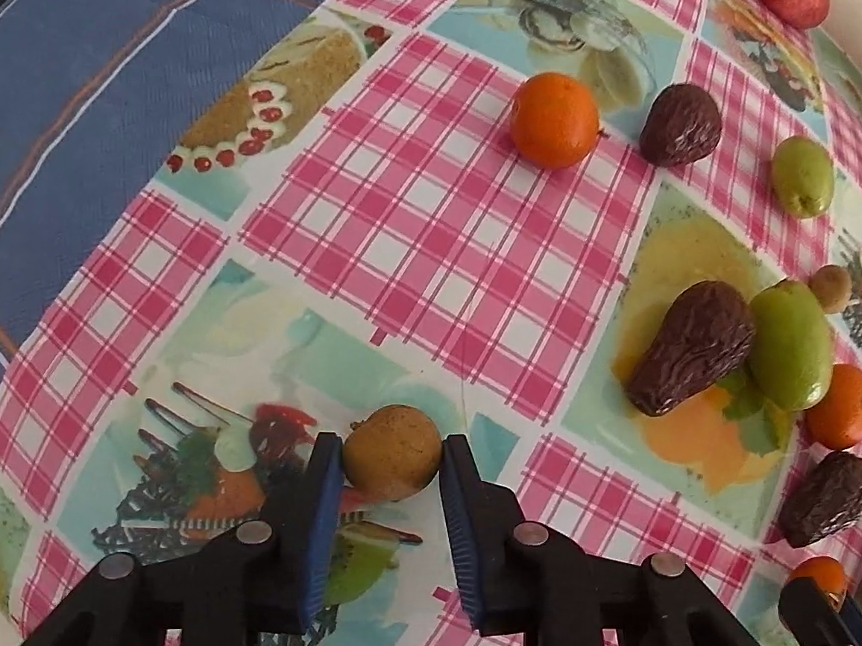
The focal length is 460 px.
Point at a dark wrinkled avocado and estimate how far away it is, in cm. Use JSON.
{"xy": [703, 340], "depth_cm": 12.1}
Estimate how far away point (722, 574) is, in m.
0.124
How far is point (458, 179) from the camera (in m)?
0.157
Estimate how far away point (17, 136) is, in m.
0.161
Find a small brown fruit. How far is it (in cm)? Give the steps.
Position in the image: (392, 451)
Endpoints: (353, 485), (433, 423)
Apparent size = √((433 − 353)² + (485 − 423)²) = 101 px
True size ≈ 2.6 cm
Depth = focal length × true size ÷ apparent size = 460 × 2.6 ÷ 101 = 11.8 cm
